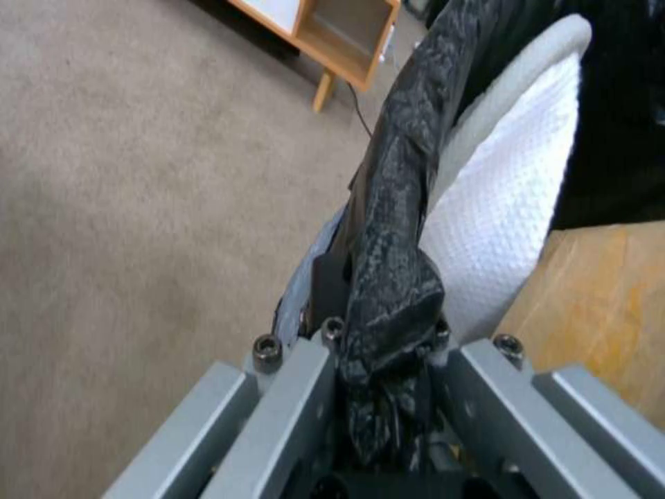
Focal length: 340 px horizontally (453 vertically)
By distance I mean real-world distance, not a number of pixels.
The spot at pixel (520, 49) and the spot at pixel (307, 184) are 885 mm apart.
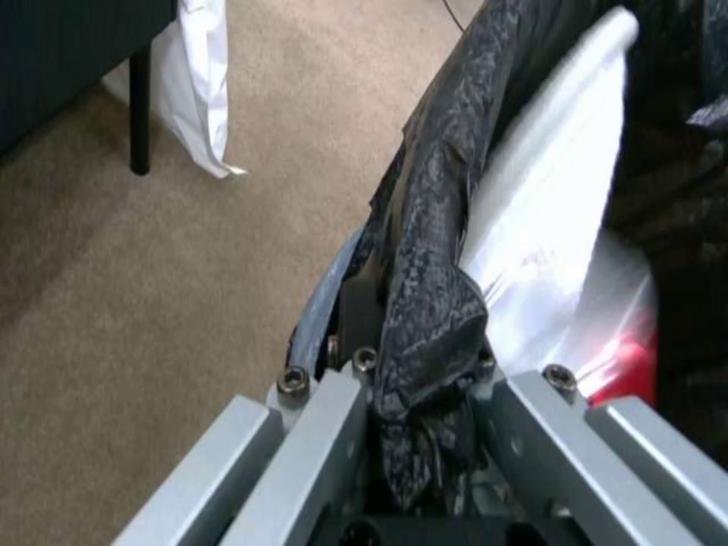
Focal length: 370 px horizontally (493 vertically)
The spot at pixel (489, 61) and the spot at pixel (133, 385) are 481 mm apart.
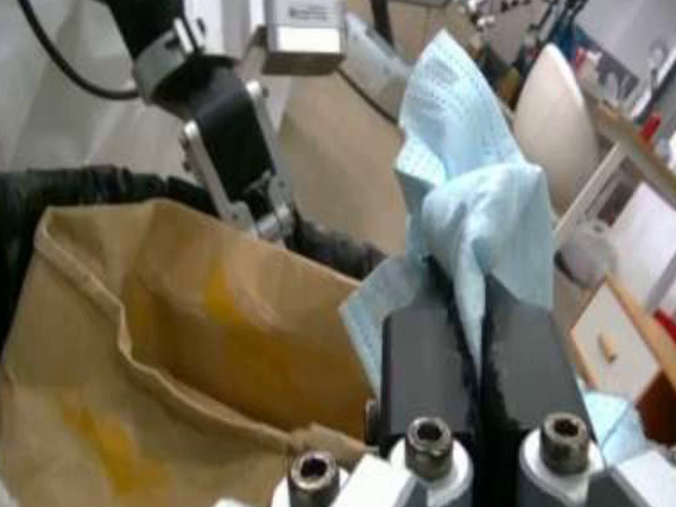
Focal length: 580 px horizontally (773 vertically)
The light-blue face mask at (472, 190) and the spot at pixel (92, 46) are 462 mm apart.
